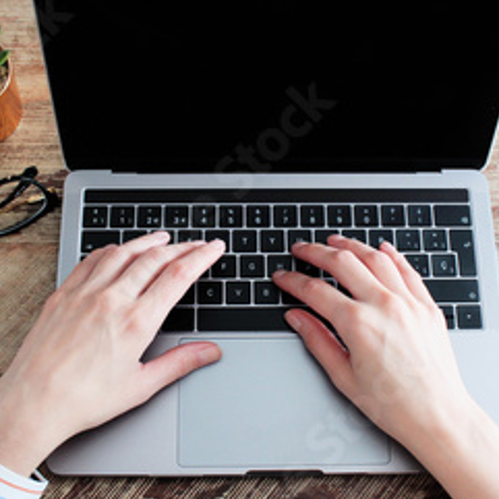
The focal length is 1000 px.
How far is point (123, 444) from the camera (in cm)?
63.8
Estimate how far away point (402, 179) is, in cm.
70.1
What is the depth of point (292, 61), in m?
0.65
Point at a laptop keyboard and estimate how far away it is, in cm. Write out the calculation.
Location: (286, 226)
Edges: (83, 239), (473, 247)
Size in pixels = sqrt((473 - 83)^2 + (247 - 239)^2) = 390 px
True size ≈ 26.7 cm
Distance from the camera = focal length * true size / size in pixels = 1000 * 26.7 / 390 = 68.5 cm
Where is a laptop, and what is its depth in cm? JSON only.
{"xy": [282, 139], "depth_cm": 68.4}
